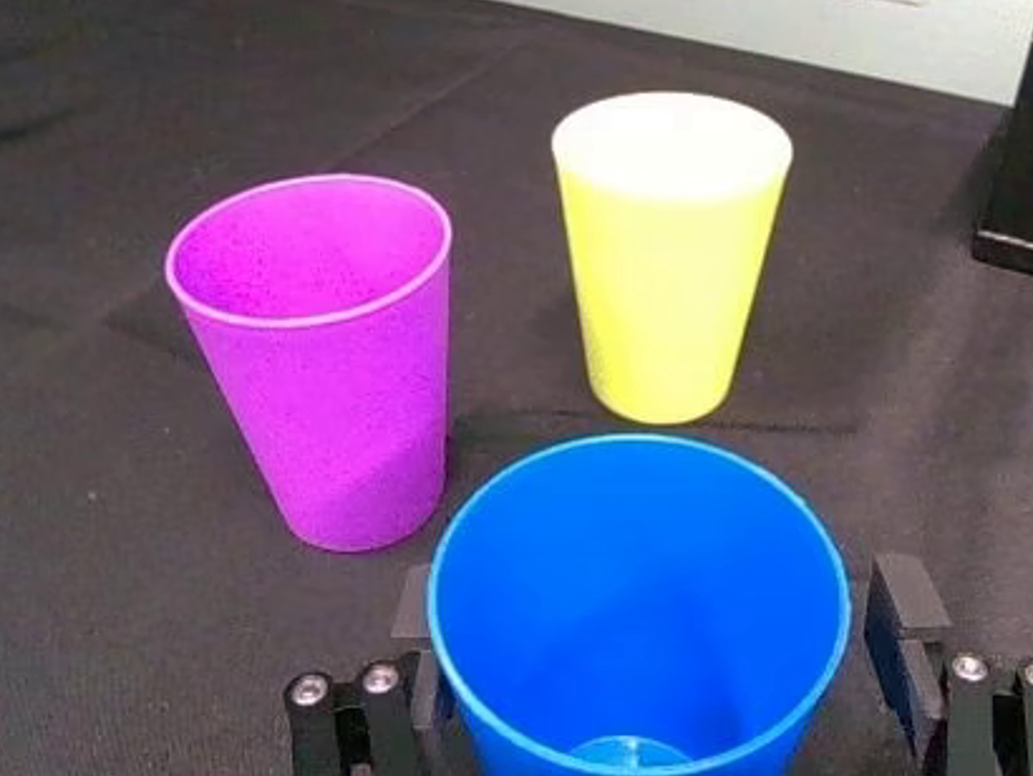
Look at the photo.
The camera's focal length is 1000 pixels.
### What size is the purple cup at (308, 280) along its longest edge?
(A) 164 millimeters
(B) 92 millimeters
(C) 52 millimeters
B

### open gripper how much for the purple cup at (308, 280)?
(A) 27 millimeters
(B) 38 millimeters
(C) 55 millimeters
C

### How far into the scene is the yellow-green cup at (679, 212), counting from the camera?
(A) 58 millimeters
(B) 28 millimeters
(C) 241 millimeters
(D) 118 millimeters
C

